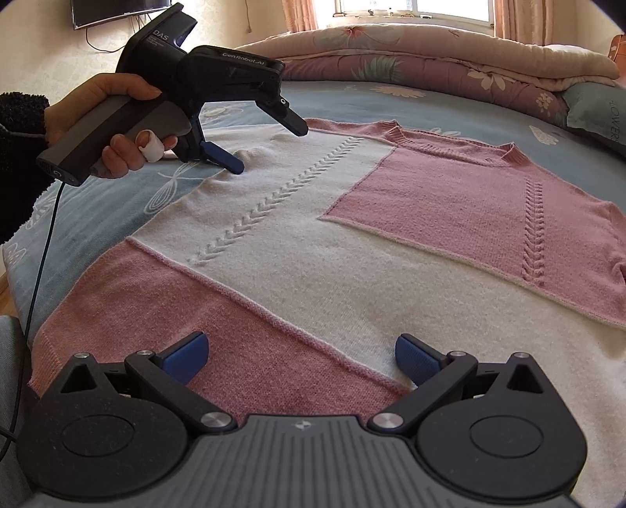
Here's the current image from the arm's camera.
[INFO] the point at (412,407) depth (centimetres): 6.1
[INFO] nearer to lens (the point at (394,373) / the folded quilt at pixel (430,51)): point at (394,373)
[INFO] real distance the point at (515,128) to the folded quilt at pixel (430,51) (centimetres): 42.4
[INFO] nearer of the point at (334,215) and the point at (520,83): point at (334,215)
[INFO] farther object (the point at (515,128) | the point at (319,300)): point at (515,128)
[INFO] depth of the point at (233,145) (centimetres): 38.7
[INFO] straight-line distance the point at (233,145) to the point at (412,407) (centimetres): 41.0
